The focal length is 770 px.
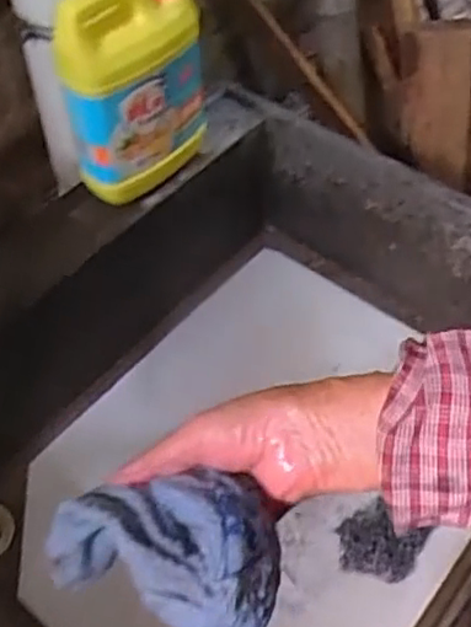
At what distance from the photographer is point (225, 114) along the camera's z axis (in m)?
0.837

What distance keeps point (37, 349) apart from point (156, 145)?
0.943 ft

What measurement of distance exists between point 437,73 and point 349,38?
171 millimetres

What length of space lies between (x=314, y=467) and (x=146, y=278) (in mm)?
650

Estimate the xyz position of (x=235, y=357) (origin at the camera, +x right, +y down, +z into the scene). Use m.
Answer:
(0.000, 0.046, 0.825)

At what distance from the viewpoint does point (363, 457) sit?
1.270 ft

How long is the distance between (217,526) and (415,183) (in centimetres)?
50.8

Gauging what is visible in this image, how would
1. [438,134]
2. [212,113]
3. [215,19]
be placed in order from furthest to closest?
[438,134]
[215,19]
[212,113]

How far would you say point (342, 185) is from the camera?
32.55 inches

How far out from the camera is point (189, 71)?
0.709m

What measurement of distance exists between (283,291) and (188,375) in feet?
0.500

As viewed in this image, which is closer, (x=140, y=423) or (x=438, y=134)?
(x=140, y=423)

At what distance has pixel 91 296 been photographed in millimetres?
1019

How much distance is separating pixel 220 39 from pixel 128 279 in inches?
13.95

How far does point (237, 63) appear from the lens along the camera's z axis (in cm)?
110.0

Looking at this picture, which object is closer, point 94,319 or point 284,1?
point 94,319

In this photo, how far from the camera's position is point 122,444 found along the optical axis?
77.7 cm

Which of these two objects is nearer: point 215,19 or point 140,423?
point 140,423

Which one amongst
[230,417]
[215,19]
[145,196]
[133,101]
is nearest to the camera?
[230,417]

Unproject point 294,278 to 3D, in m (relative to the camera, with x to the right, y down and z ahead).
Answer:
(0.069, -0.041, 0.895)

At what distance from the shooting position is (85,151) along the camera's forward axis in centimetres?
69.8

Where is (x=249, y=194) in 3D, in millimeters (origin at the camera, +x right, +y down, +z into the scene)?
(16, -142, 915)

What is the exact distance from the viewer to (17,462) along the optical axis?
0.795 m
